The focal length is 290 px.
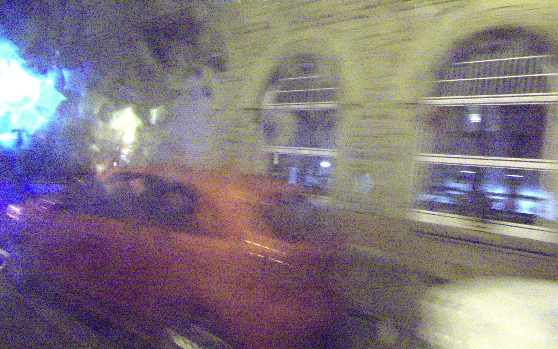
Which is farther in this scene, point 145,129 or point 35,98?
point 35,98

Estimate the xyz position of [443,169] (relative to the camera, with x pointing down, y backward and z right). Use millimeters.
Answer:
(-211, -4836, 2744)

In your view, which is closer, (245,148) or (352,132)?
(352,132)

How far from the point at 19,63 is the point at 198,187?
1858 cm

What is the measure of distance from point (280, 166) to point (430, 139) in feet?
9.90

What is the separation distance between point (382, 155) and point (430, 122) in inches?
41.8

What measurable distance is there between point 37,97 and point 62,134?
325 cm

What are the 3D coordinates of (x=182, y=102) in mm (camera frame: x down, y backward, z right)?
(-2174, -8114, -2774)

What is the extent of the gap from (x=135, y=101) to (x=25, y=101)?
32.3ft

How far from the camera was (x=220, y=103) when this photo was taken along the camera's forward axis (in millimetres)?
6954

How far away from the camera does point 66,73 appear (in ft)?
37.0

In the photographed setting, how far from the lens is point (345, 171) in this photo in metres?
5.30

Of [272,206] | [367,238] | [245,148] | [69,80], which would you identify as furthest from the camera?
[69,80]

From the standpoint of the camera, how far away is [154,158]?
8211 mm

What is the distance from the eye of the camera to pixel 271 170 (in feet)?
22.3

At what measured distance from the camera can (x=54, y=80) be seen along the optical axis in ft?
38.7

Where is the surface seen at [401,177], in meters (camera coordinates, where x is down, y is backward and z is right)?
(-0.07, -4.81, 2.04)

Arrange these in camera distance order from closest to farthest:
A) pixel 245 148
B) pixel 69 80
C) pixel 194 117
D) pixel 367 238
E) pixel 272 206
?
pixel 272 206
pixel 367 238
pixel 245 148
pixel 194 117
pixel 69 80

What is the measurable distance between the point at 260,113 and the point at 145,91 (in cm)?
408

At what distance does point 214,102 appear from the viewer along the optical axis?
7.10 meters

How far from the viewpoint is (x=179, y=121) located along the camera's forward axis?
26.7ft

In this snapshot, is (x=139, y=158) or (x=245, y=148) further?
(x=139, y=158)

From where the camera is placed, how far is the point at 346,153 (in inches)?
210
